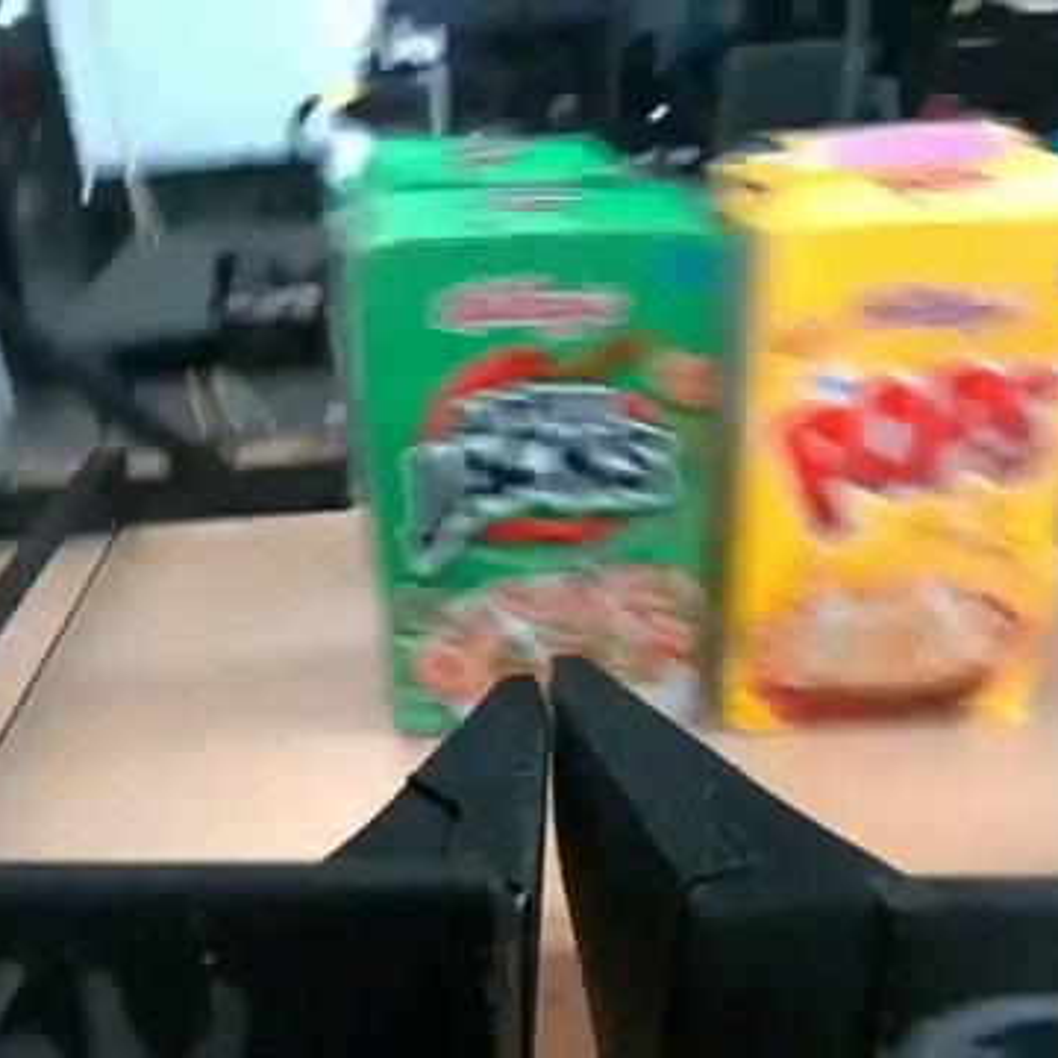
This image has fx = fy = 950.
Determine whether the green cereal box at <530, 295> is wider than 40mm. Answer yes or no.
yes
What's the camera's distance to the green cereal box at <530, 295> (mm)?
191mm
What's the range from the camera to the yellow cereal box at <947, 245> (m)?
0.183m
